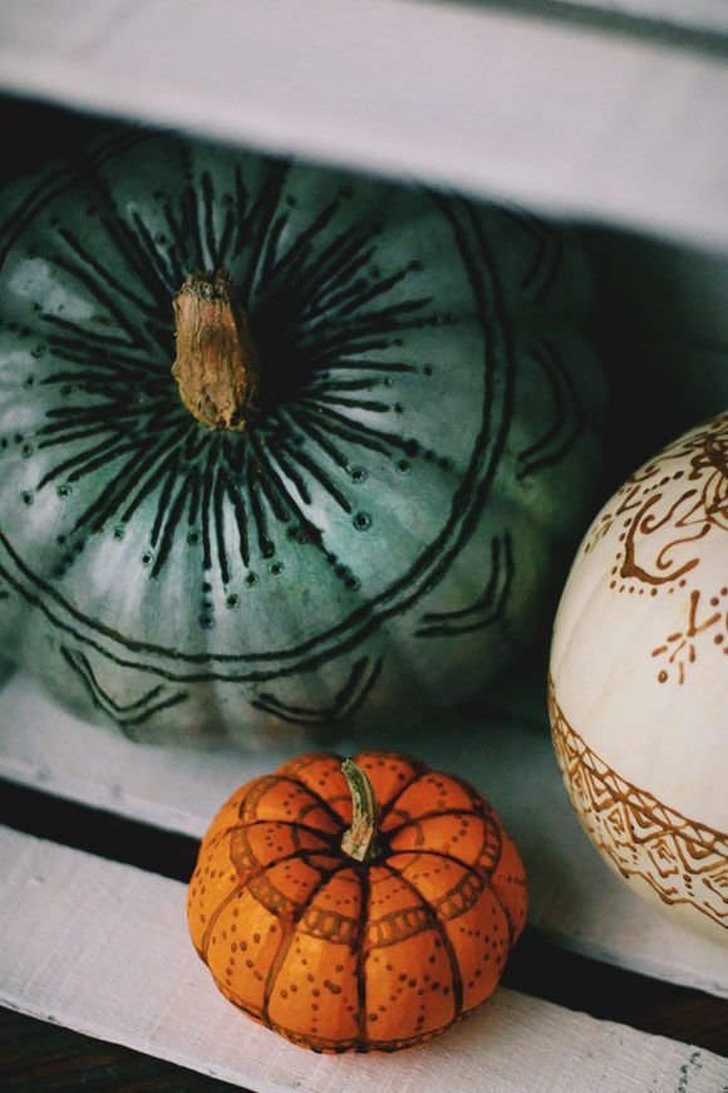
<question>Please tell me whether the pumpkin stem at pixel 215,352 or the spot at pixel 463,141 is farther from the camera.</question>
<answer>The pumpkin stem at pixel 215,352</answer>
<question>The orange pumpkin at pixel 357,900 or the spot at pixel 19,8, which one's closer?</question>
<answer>The spot at pixel 19,8</answer>
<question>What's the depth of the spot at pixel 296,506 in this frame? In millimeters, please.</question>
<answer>518mm</answer>
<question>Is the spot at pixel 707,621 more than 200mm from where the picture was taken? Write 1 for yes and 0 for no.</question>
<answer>1</answer>
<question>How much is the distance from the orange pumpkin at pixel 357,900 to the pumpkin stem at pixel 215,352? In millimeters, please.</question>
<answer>151mm</answer>
